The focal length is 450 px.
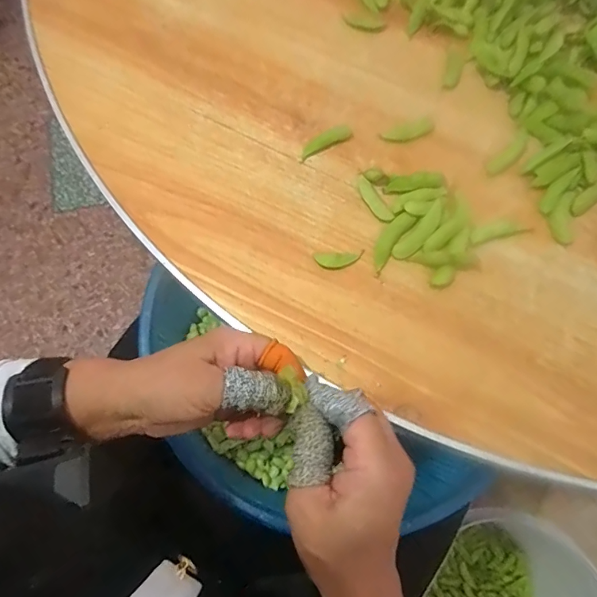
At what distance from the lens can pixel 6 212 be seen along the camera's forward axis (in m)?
1.245

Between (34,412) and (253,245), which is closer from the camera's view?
(34,412)

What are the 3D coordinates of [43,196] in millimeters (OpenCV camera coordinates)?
(-700, -279, 1258)

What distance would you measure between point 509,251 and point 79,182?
4.035ft

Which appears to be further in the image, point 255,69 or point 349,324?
point 255,69

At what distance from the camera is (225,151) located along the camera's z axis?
0.375m

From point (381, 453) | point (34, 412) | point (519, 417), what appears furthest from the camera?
point (519, 417)

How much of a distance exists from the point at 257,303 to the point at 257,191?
0.308 ft

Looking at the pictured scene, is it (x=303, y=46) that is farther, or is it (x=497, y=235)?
(x=303, y=46)

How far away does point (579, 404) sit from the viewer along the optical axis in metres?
0.307

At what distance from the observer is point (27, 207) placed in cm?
125.1

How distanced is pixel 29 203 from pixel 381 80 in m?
1.180

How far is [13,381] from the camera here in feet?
0.873

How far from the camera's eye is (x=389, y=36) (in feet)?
1.371

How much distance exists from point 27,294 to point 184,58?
97.2cm

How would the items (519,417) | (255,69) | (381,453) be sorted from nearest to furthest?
(381,453)
(519,417)
(255,69)

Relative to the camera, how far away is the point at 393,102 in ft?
1.283

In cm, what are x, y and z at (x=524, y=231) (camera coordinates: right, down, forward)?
(17.6, -5.2, 34.9)

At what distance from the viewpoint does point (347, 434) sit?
0.234m

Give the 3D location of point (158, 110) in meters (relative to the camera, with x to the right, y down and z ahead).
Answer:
(-0.119, -0.160, 0.391)

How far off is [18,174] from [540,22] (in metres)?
1.339

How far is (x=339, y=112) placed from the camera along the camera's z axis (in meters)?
0.386

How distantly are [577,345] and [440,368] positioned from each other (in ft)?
0.334
